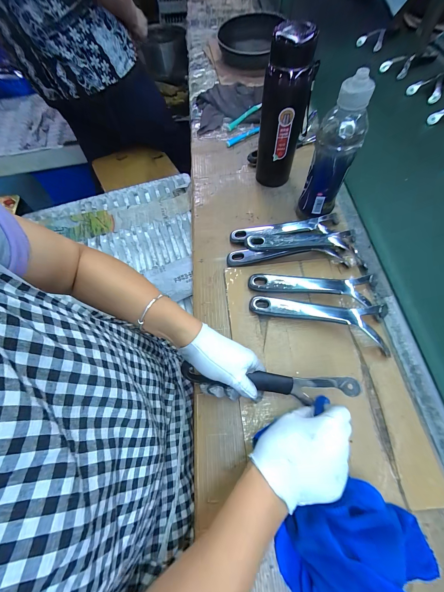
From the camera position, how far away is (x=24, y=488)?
13.3cm

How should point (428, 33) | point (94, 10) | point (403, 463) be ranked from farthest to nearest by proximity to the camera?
1. point (428, 33)
2. point (94, 10)
3. point (403, 463)

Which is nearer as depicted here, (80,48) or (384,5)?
(80,48)

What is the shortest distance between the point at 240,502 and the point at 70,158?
4.734 feet

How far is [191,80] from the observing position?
30.89 inches

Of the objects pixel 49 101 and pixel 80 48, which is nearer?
pixel 80 48

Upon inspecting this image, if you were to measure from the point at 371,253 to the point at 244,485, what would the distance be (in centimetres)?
43.2

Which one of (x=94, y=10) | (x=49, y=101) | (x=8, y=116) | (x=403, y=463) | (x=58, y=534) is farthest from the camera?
(x=8, y=116)

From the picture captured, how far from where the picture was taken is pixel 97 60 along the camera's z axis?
26.21 inches

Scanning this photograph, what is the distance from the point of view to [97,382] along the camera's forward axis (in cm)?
19.5

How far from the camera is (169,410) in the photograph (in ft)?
1.134

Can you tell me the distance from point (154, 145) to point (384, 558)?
1.162 metres

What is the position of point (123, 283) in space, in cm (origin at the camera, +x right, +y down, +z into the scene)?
(-13.4, -1.7, 31.7)

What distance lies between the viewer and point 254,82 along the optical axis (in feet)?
2.372

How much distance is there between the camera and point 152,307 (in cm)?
30.1

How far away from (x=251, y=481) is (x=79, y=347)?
0.218 metres

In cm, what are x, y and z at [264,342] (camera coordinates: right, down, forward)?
(6.9, 7.5, 37.8)

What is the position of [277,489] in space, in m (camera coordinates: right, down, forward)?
(0.057, 0.198, 0.239)

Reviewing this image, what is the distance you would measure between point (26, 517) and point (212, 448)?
229 millimetres

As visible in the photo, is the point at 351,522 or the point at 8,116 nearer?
the point at 351,522

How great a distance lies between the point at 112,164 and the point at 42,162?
510mm

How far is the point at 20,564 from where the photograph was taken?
119mm

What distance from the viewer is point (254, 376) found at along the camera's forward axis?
0.317 metres
